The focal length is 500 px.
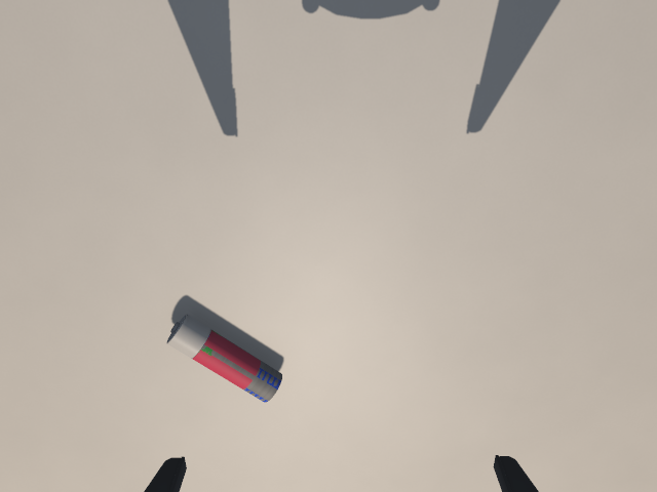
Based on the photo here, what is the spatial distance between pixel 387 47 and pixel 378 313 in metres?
0.105

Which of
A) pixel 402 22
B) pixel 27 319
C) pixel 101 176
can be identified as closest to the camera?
pixel 402 22

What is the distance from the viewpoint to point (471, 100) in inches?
6.87

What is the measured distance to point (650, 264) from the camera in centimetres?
20.1

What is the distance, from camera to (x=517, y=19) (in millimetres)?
163

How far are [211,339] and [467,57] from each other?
0.145 metres

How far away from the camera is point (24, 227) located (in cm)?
19.7

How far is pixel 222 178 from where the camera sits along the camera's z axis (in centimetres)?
18.7

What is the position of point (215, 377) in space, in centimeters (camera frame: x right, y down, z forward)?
(-5.2, 6.0, 22.7)

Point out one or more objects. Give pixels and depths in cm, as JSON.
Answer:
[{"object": "battery", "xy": [225, 358], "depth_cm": 20.7}]

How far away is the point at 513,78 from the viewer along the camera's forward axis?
171 millimetres

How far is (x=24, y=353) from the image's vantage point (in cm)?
22.3

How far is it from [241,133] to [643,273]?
0.169 metres

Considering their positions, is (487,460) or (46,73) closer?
(46,73)

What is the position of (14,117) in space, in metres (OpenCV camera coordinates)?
(-0.113, -0.046, 0.179)

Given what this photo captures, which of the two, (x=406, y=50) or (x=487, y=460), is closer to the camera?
(x=406, y=50)

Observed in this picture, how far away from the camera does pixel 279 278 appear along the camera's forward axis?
20.5 centimetres

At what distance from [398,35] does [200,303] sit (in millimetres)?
131
